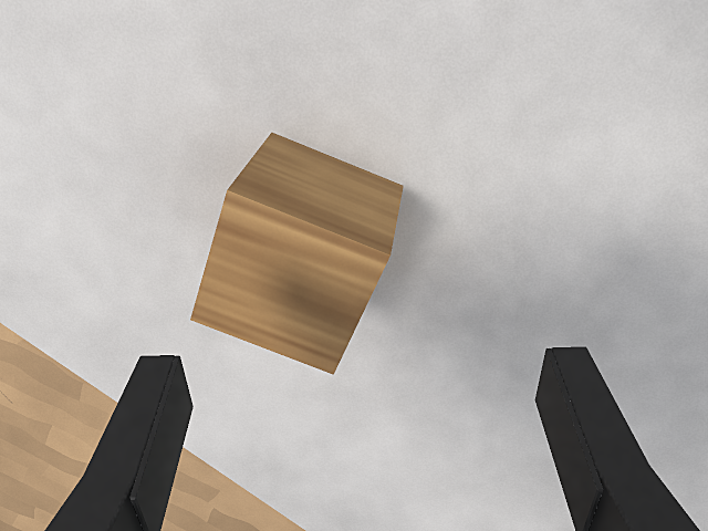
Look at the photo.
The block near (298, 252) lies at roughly 17.8cm from the camera.
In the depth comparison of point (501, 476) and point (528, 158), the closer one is point (528, 158).
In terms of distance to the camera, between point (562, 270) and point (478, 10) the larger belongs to point (562, 270).
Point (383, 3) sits 18.6cm from the camera.
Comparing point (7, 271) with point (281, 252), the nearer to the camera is point (281, 252).
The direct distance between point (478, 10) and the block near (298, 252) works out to 8.8cm.
